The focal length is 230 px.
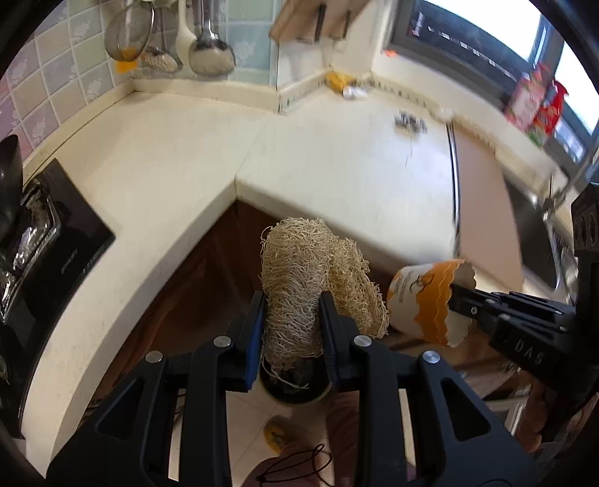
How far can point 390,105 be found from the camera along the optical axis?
0.524 m

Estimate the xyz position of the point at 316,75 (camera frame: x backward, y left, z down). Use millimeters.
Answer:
(-431, -49, -375)

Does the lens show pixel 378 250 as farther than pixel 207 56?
No

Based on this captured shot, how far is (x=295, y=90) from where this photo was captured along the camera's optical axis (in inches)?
15.42

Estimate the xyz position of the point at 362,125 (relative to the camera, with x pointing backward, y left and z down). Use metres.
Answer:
(-0.419, -0.138, -0.234)

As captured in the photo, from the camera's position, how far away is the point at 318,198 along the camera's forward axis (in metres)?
0.277

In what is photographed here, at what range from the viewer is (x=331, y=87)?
497 mm

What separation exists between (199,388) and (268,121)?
0.414 meters

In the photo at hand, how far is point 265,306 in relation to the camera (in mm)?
116

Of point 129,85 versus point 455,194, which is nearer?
point 455,194

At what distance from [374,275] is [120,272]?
0.965ft

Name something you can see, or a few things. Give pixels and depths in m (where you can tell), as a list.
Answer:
- counter (337, 168): 0.316 m
- dark bin (295, 390)

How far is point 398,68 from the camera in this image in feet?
1.578

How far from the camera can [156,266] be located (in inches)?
8.28

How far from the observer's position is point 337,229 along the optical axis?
10.11 inches

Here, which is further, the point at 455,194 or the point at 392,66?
the point at 392,66

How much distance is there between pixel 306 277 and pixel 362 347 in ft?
0.180

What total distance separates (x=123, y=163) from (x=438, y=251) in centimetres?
49.3
